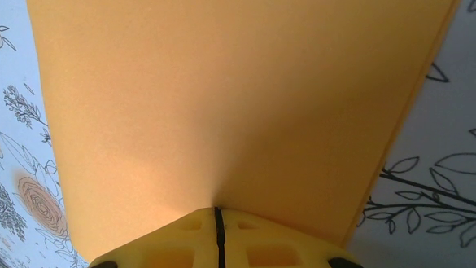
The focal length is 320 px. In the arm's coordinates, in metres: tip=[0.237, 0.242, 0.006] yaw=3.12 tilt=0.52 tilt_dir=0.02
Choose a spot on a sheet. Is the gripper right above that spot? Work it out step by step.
Sheet: at (232, 54)
Where the gripper would land: (222, 223)
Error right in the image ≈ 0.004 m
Error up in the image ≈ 0.053 m
Image right, in the arm's axes = (cos(yaw), sin(yaw)) = (cos(3.12), sin(3.12)) = (-1.000, 0.022)
Image up, in the arm's axes = (-sin(yaw), cos(yaw)) = (-0.022, -1.000)
Move = error right * image right + error up * image up = 0.004 * (-1.000, 0.022) + 0.053 * (-0.022, -1.000) = (-0.005, -0.053) m
Goal = tip + move = (0.237, 0.242) + (-0.005, -0.053) = (0.232, 0.189) m
Length of the move = sqrt((-0.005)^2 + (-0.053)^2) = 0.053 m
Lined up (within 0.02 m)? 0.053 >= 0.02, so no
